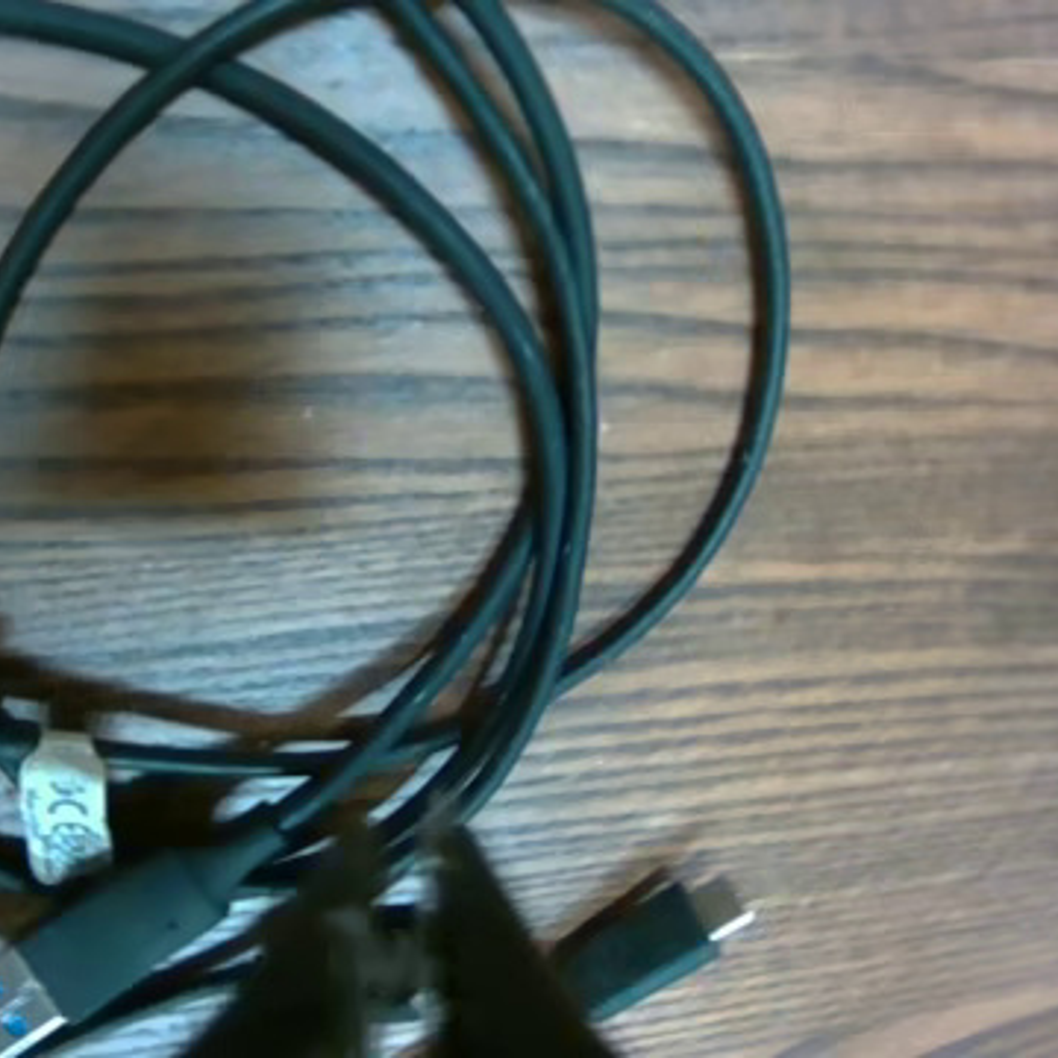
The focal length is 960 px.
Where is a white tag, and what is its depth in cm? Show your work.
Location: (63, 809)
Edge pixels: (19, 808), (107, 803)
Span in the image = sqrt((107 - 19)^2 + (808 - 803)^2) = 88 px
Actual span ≈ 1.1 cm
Depth = focal length * actual span / span in the image = 960 * 1.1 / 88 = 12.0 cm
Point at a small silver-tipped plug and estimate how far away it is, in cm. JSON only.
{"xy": [686, 918], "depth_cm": 15.1}
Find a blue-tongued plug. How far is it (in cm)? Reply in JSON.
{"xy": [4, 997], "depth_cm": 13.0}
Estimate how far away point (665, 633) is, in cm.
14.4
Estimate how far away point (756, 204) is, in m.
0.128
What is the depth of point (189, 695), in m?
0.131
